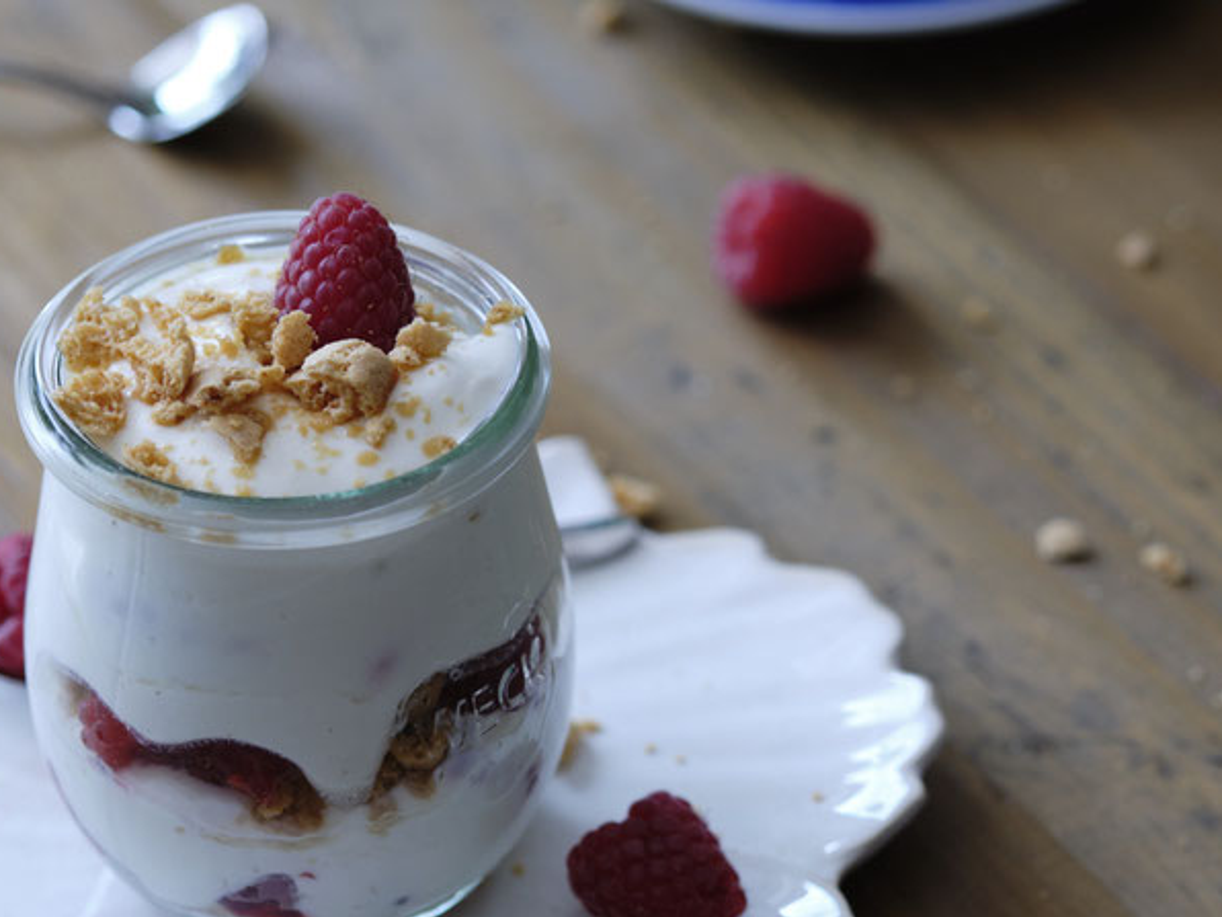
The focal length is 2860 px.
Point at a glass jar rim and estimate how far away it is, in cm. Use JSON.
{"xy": [283, 509], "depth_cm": 32.6}
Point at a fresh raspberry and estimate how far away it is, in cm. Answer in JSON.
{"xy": [659, 874], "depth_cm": 37.3}
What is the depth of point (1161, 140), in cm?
53.9
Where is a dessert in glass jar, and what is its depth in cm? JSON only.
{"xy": [294, 573], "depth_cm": 33.5}
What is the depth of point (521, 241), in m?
0.508
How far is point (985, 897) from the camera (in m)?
0.401
